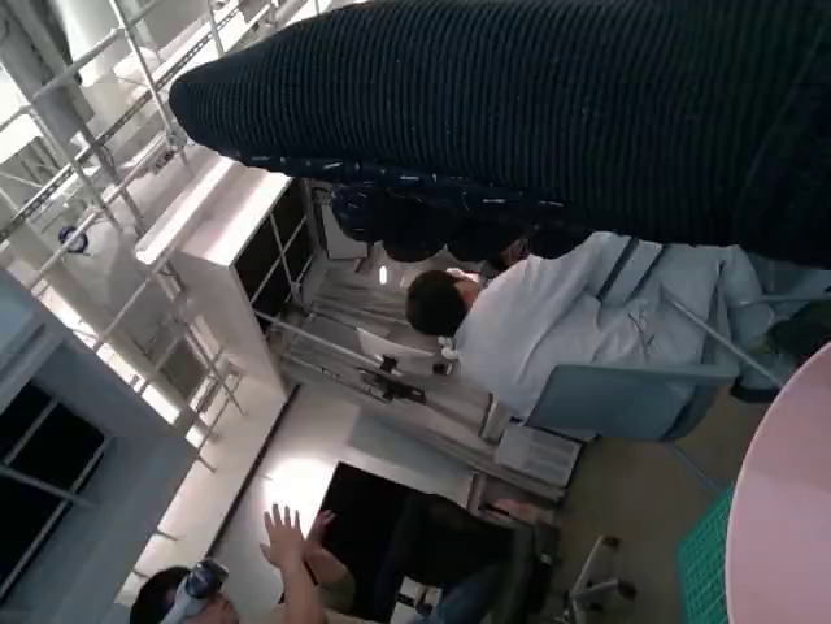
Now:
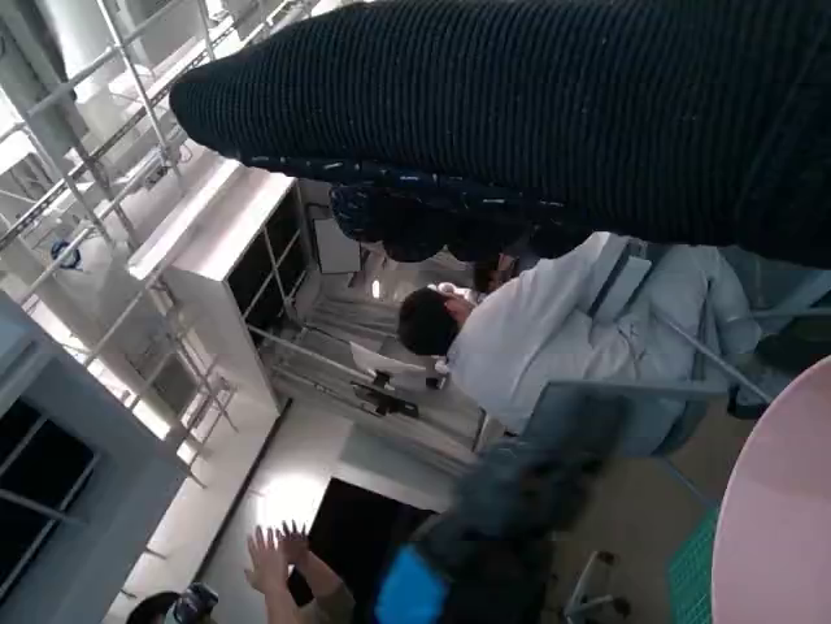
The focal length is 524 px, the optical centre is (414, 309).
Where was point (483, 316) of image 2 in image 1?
[491, 299]
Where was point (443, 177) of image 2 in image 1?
on the gripper
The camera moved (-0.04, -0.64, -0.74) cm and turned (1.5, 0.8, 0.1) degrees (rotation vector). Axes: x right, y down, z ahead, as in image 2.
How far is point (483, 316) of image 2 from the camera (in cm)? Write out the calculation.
Same point in image 1: (491, 299)
Lens distortion: small
Without the rotation = (491, 299) rotated by (-1.5, -0.8, -0.1) degrees = (484, 313)
Disparity in y = 313 - 316 = -3 px, too small to triangulate
Estimated depth: about 113.5 cm
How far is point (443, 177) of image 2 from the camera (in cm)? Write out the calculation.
Same point in image 1: it moves with the camera, so can't triangulate
Estimated depth: about 7.6 cm
